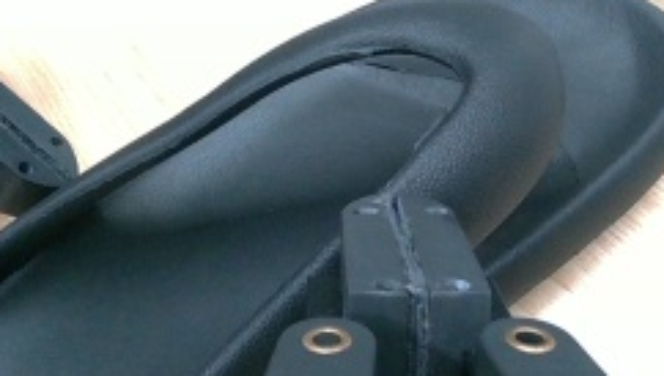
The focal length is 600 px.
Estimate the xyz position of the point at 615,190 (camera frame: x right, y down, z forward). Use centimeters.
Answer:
(6.9, 0.1, 14.3)

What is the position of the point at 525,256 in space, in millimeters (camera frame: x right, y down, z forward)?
(43, 15, 131)

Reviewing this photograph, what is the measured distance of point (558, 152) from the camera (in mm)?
151

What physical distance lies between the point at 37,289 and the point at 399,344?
0.118 m

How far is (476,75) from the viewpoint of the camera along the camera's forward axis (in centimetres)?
12.2

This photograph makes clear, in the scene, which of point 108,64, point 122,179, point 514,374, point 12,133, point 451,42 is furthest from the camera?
point 108,64

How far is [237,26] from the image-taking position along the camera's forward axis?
0.248m

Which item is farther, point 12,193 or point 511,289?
point 12,193

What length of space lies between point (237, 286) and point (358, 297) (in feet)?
0.227

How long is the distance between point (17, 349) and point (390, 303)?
0.386ft

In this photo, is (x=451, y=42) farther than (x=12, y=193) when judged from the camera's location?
No

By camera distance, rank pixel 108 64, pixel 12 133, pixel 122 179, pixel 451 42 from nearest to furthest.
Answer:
pixel 451 42 → pixel 122 179 → pixel 12 133 → pixel 108 64

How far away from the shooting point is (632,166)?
0.144 meters

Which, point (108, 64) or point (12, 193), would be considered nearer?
point (12, 193)

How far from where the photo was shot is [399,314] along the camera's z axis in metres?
0.076

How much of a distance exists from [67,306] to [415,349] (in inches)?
4.36

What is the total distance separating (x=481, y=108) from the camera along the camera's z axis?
0.389 ft

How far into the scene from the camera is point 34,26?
286 millimetres

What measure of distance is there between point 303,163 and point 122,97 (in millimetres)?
116

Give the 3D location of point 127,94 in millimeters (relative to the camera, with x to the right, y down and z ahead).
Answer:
(-81, -37, 240)

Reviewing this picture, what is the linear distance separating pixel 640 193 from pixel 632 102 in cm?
2.5

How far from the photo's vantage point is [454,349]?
7.6cm

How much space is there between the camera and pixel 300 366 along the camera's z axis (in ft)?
0.217
